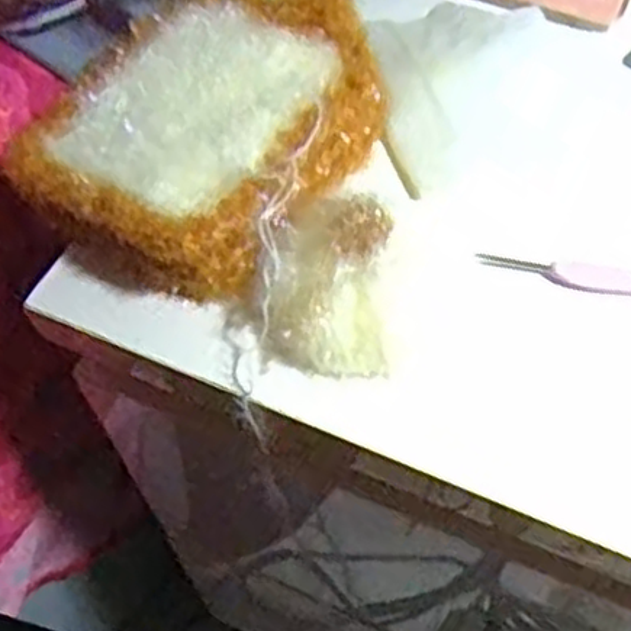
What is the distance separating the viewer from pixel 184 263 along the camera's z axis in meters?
0.363

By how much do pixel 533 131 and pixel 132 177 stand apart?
0.179 meters

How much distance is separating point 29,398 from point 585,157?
32.2 cm

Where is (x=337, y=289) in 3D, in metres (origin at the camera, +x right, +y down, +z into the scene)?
(0.008, -0.009, 0.347)

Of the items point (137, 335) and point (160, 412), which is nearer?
point (137, 335)

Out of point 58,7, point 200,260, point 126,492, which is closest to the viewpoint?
point 200,260

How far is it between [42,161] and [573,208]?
0.226 meters

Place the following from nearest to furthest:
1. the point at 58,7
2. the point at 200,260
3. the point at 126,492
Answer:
1. the point at 200,260
2. the point at 58,7
3. the point at 126,492

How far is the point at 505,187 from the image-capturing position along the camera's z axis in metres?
0.419

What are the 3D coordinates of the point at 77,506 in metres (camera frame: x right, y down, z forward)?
(-0.150, 0.122, 0.596)

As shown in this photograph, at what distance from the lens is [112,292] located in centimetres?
39.9

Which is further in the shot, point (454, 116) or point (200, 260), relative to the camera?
point (454, 116)

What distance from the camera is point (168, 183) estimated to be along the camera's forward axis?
37.9cm

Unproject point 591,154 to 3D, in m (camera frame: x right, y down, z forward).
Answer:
(0.124, -0.072, 0.425)

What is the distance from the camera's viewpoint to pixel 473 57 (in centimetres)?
44.3

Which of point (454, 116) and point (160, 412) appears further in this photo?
point (160, 412)

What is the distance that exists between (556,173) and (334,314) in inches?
5.45

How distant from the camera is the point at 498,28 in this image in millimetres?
450

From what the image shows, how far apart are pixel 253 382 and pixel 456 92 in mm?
170

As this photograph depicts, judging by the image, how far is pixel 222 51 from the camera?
41.8 cm

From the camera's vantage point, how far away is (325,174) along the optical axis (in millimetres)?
404

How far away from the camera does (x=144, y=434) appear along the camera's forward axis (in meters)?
0.662
